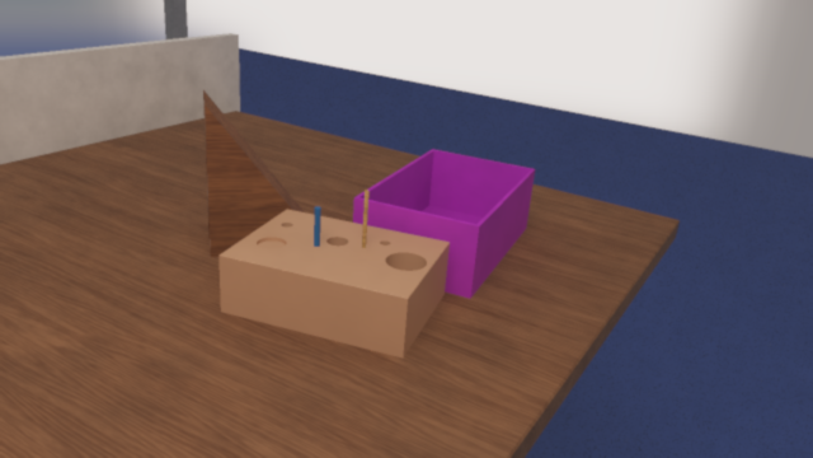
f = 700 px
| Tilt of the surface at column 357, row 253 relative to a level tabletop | 1° |
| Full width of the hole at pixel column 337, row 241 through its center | 0.022m |
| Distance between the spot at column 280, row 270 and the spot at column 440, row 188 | 0.377m |
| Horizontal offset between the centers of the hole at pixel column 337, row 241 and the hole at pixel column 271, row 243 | 0.066m |
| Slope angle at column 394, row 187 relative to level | 90° |
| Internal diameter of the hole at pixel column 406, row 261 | 0.041m |
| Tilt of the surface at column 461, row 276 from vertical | 0° |
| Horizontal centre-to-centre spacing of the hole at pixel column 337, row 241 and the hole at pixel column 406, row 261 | 0.079m |
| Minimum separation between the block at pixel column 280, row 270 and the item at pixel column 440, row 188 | 0.006m |
